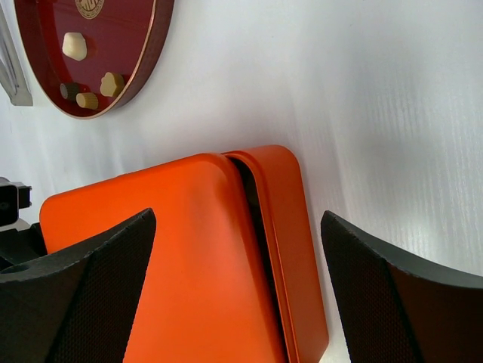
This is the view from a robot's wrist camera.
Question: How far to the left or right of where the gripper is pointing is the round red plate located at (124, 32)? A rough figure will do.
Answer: Left 12 cm

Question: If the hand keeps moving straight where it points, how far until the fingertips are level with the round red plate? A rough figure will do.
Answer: 24 cm

